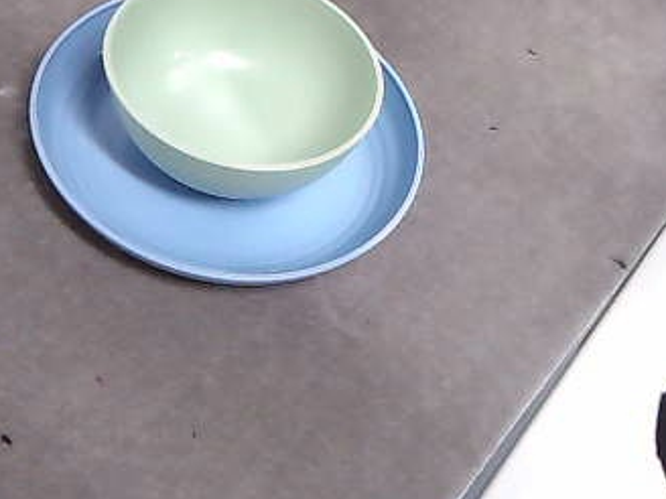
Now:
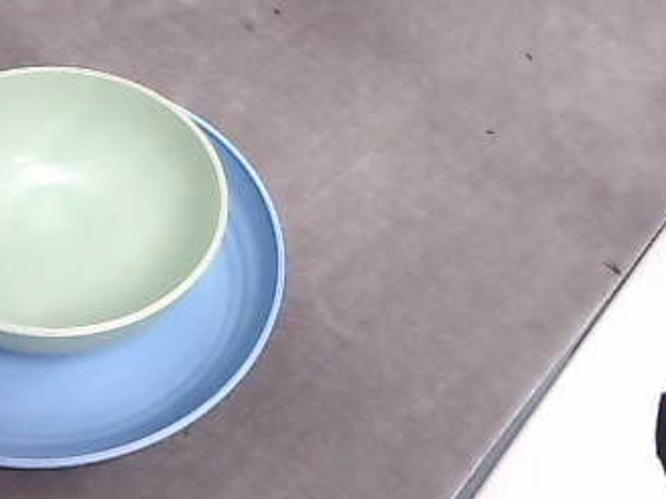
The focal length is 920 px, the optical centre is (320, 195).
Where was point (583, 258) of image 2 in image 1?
[589, 253]
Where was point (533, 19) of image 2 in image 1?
[534, 14]
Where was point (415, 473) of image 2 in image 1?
[423, 471]
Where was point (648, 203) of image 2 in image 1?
[653, 197]
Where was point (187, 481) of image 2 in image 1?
[196, 483]
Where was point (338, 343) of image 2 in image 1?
[344, 343]
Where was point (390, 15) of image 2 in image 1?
[391, 13]
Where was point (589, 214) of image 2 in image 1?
[594, 208]
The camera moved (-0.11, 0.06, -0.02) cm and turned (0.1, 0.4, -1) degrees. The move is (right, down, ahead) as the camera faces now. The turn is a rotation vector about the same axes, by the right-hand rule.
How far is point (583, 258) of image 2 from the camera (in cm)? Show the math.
Same point in image 1: (589, 253)
Lens distortion: small
With the camera's turn undone = (589, 253) rotated by (-0.1, -0.4, 1) degrees = (581, 259)
Disparity in x = 581 - 583 = -2 px, too small to triangulate
Depth by eye ≈ 49.3 cm
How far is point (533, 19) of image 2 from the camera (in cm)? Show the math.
Same point in image 1: (534, 14)
Lens distortion: small
With the camera's turn undone = (534, 14) rotated by (-0.1, -0.4, 1) degrees = (530, 20)
Disparity in x = 530 - 533 = -3 px, too small to triangulate
Depth by eye ≈ 61.3 cm
